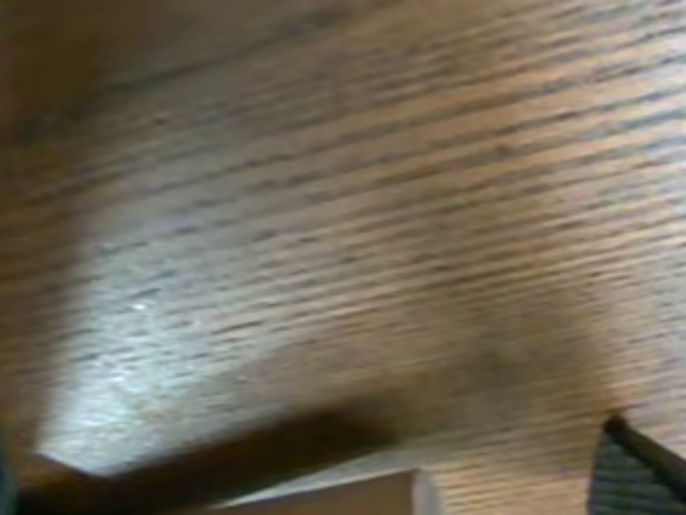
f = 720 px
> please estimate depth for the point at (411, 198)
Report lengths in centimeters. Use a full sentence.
From where the picture was taken, the point at (411, 198) is about 6.8 cm away.
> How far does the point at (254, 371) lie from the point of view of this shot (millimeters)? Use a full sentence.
From the viewpoint of this photo, the point at (254, 371) is 83 mm away.
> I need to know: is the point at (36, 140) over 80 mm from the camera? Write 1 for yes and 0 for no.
0
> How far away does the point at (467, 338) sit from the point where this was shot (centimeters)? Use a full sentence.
Measured from the camera, the point at (467, 338) is 8.1 cm away.
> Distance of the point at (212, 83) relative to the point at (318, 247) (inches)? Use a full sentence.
The estimated distance from the point at (212, 83) to the point at (318, 247) is 0.8 in.
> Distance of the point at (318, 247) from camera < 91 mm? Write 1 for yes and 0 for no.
1
